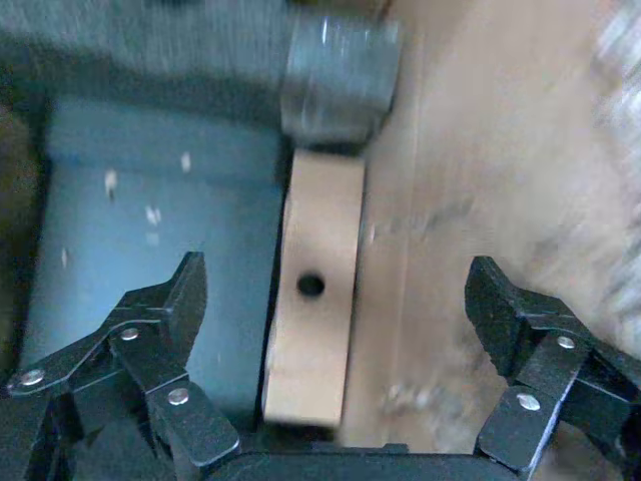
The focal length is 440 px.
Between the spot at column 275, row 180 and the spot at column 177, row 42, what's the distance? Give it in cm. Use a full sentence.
The 3D distance between the spot at column 275, row 180 and the spot at column 177, row 42 comes to 11.8 cm.
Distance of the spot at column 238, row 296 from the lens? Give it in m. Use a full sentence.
From the viewpoint of this photo, the spot at column 238, row 296 is 0.327 m away.
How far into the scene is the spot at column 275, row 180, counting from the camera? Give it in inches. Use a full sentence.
Relative to the camera, the spot at column 275, row 180 sits at a depth of 12.8 in.
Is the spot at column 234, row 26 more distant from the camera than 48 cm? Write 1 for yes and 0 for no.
0
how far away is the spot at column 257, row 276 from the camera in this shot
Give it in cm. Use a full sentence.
The z-distance from the camera to the spot at column 257, row 276 is 32.9 cm.
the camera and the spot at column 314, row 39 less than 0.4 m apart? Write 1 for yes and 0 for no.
1
